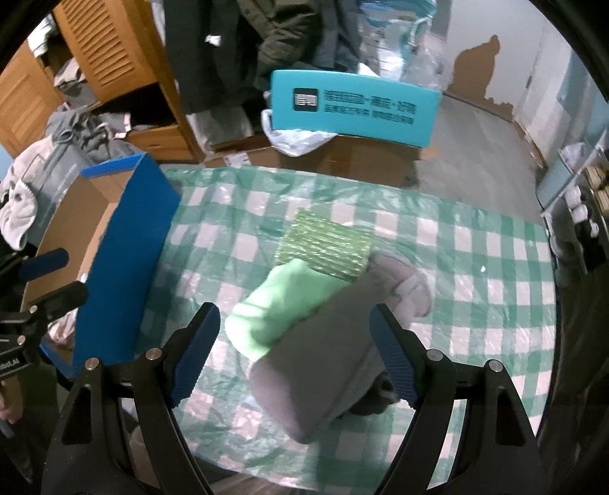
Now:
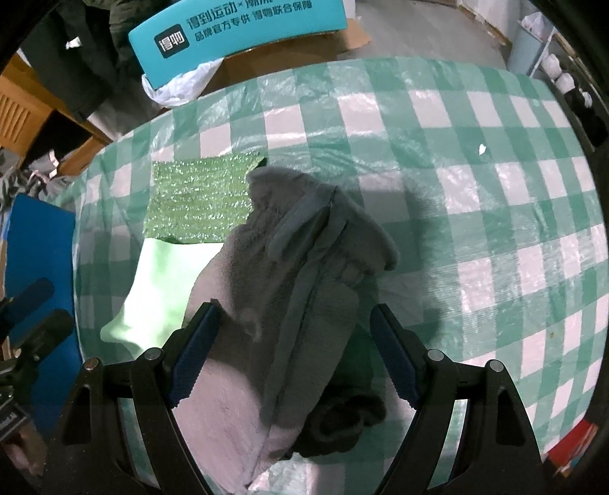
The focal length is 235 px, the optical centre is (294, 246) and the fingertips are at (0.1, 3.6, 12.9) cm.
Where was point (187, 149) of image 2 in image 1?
[321, 209]
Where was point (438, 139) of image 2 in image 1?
[461, 258]
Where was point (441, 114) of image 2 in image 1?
[468, 244]
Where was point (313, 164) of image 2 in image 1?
[395, 253]
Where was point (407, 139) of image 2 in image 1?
[445, 254]
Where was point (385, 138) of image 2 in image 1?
[434, 251]
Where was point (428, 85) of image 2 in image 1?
[466, 224]
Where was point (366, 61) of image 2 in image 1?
[440, 200]
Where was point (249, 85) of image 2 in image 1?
[372, 187]
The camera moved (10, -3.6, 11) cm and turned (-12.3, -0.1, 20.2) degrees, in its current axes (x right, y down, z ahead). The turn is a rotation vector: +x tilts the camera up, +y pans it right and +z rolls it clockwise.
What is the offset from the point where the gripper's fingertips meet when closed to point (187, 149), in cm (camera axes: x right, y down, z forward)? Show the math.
In image 1: (321, 209)
Lens distortion: too large to triangulate
Estimated depth ≈ 17.9 cm
Right of the camera ≈ -9.4 cm
Down from the camera ≈ -8.6 cm
From the fingertips = (right, down, depth) - fingertips = (-9.4, -8.6, 17.9) - (0.1, 3.6, 12.9) = (-9.5, -12.2, 5.0) cm
Between the fingers? no
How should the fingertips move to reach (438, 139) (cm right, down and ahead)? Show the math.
In image 1: (461, 258)
Lens distortion: too large to triangulate
Estimated depth ≈ 13.9 cm
Right of the camera ≈ 10.8 cm
Down from the camera ≈ -8.0 cm
From the fingertips = (right, down, depth) - fingertips = (10.8, -8.0, 13.9) - (0.1, 3.6, 12.9) = (10.7, -11.6, 1.0) cm
Between the fingers? no
